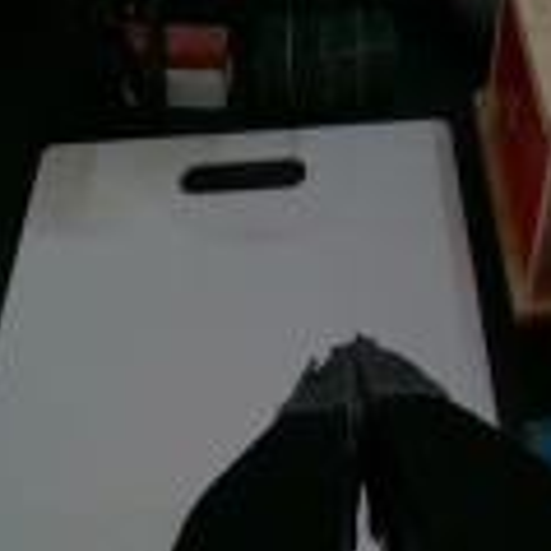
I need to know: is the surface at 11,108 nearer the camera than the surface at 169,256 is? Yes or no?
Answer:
No.
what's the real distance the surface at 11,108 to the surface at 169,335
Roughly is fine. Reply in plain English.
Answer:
I get 23 cm.
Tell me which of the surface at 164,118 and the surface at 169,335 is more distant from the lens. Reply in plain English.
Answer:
It's the surface at 164,118.
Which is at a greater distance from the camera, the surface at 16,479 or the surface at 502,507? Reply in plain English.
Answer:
The surface at 16,479 is the farther one.
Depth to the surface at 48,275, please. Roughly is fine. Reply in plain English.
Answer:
Its depth is about 46 cm.
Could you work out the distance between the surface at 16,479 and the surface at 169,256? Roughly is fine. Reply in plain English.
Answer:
Close to 13 cm.
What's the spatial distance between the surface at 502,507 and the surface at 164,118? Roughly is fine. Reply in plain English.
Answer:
About 47 cm, straight-line.
